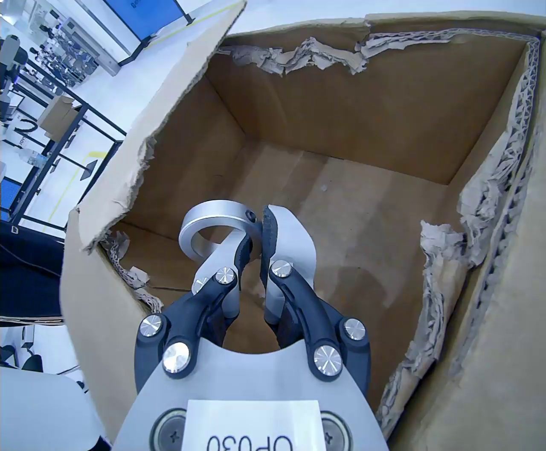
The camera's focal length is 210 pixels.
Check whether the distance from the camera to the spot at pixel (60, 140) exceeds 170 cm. Nope.
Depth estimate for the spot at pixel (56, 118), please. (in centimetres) It's 100.4 cm away.
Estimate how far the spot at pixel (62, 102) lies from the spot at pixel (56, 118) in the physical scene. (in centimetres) Roughly 9.7 cm in a straight line.
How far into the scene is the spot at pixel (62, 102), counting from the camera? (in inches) It's roughly 40.0 in from the lens.
